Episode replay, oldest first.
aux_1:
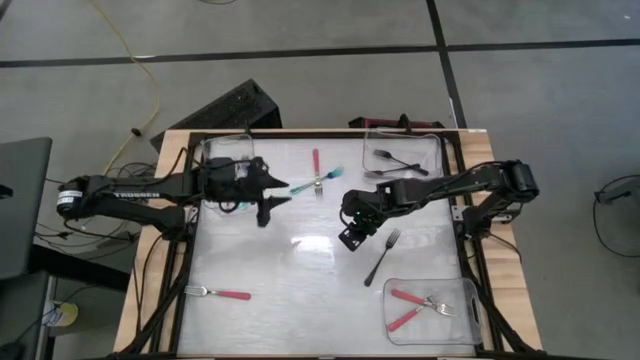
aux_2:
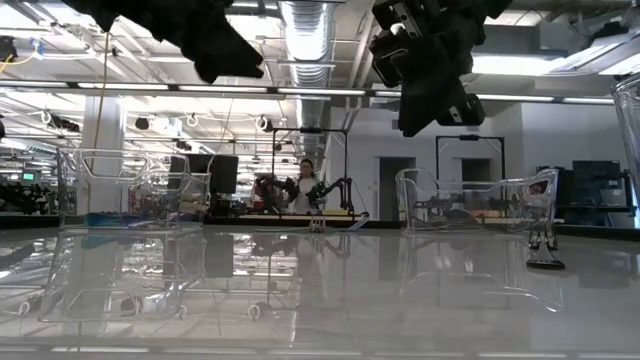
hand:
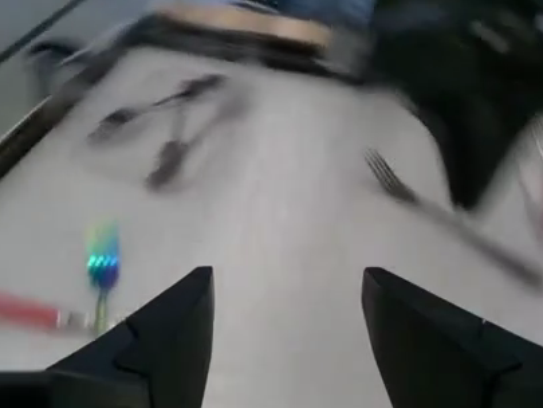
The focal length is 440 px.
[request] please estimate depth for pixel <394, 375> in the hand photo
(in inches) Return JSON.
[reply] {"estimate_in": 3.5}
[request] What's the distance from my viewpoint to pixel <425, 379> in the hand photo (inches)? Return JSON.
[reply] {"estimate_in": 3.0}
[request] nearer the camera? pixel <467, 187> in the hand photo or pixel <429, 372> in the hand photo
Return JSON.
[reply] {"estimate": "pixel <429, 372> in the hand photo"}
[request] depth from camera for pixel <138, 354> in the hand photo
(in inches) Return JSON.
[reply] {"estimate_in": 2.4}
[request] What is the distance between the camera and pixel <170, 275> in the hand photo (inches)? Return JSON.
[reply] {"estimate_in": 15.1}
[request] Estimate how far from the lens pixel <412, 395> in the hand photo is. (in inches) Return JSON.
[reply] {"estimate_in": 3.2}
